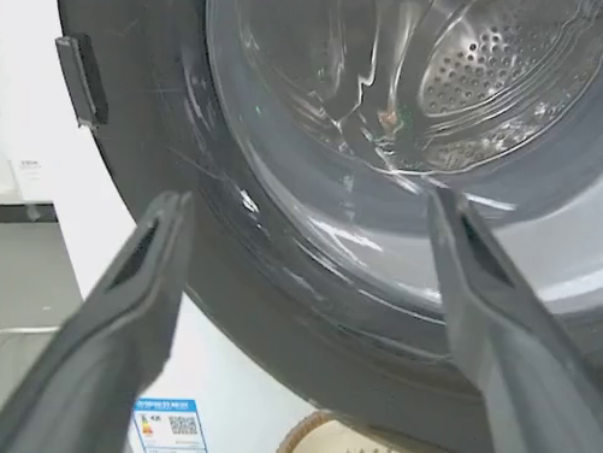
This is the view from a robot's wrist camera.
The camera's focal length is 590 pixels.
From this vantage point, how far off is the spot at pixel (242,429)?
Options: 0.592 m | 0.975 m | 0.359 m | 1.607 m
0.592 m
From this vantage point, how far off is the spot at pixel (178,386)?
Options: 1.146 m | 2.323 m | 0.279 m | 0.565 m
0.565 m
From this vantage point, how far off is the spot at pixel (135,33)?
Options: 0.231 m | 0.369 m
0.369 m
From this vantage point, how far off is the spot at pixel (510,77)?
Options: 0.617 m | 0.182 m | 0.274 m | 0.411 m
0.411 m
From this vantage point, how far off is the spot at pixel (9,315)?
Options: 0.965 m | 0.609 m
0.965 m
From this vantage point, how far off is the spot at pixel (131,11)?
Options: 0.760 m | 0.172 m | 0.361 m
0.361 m
